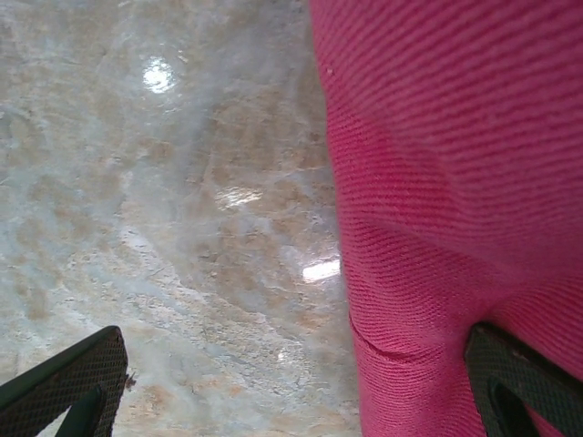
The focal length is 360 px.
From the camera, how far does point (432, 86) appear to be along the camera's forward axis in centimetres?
6.0

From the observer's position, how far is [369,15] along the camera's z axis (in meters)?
0.062

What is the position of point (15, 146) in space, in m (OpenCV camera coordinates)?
(-0.076, -0.021, 0.097)

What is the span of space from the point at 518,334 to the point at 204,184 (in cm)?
9.1

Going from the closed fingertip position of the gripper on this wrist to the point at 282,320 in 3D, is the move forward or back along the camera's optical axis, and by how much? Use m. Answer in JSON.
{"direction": "forward", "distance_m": 0.032}

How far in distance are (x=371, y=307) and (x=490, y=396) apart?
1.35 inches

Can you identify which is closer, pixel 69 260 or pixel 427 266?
pixel 427 266

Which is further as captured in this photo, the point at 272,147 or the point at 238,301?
the point at 238,301

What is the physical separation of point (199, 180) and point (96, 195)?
3.2cm

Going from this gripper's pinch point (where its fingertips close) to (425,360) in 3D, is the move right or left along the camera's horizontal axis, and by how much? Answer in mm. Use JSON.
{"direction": "right", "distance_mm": 37}

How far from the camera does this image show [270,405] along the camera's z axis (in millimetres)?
153

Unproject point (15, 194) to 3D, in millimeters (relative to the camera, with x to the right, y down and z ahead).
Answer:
(-82, -8, 104)

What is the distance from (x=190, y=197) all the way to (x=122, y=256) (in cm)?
3.3

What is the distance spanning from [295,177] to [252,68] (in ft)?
0.100

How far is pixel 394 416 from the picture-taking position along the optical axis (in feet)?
0.396

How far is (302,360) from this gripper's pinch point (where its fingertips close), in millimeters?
48

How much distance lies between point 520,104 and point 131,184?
0.095 meters

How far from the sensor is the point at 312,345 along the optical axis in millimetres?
134

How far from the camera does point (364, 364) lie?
0.115 m

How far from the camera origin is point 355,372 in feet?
0.466

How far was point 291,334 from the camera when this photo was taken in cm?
13.1

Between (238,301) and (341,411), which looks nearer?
(238,301)

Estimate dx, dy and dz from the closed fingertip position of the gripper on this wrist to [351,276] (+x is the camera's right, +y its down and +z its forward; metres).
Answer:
(0.015, -0.018, 0.005)

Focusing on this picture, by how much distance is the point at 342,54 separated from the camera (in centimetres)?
7.2

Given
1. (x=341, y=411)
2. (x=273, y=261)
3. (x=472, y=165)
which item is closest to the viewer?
(x=472, y=165)

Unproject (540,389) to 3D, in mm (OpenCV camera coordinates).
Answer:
(48, 32, 67)

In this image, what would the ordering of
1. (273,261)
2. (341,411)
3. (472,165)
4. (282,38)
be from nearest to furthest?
(472,165) → (282,38) → (273,261) → (341,411)
